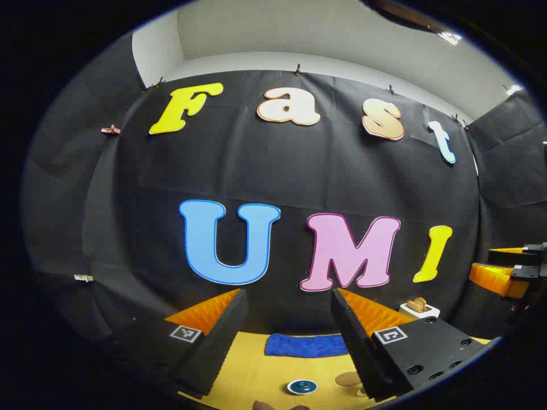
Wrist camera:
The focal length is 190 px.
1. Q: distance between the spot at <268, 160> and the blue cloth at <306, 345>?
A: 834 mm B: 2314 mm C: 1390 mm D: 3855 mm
A
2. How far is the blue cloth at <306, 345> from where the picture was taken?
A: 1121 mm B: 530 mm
B
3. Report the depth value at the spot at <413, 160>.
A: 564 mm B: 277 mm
A
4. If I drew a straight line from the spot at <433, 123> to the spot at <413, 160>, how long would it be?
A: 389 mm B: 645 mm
A
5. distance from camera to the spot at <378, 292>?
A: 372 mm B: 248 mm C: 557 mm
C
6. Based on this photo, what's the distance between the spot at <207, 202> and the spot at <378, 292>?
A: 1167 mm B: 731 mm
B
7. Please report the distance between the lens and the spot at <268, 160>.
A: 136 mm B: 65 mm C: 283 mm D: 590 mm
D
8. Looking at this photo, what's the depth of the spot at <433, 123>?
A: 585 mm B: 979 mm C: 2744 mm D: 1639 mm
A
